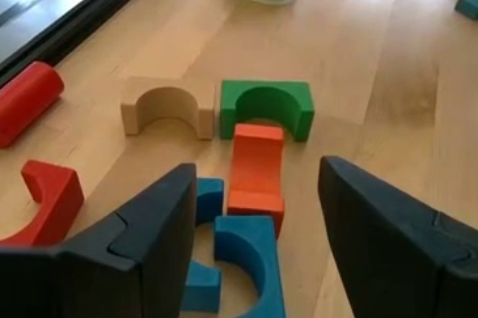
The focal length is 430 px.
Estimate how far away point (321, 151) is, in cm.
28.7
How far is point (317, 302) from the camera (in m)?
0.214
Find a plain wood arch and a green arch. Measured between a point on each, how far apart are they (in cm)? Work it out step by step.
Plain wood arch: pixel (168, 110), depth ~ 30.1 cm
Green arch: pixel (266, 107), depth ~ 29.6 cm
Difference in the image plane ~ 6.9 cm
Depth difference = 30.1 - 29.6 = 0.5 cm
Distance = sqrt(difference in the image plane**2 + depth difference**2) = sqrt(6.9**2 + 0.5**2) = 6.9 cm
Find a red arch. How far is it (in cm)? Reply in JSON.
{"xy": [55, 191], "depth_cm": 22.5}
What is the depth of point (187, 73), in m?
0.344
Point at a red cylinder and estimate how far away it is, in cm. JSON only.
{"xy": [17, 104], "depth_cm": 28.2}
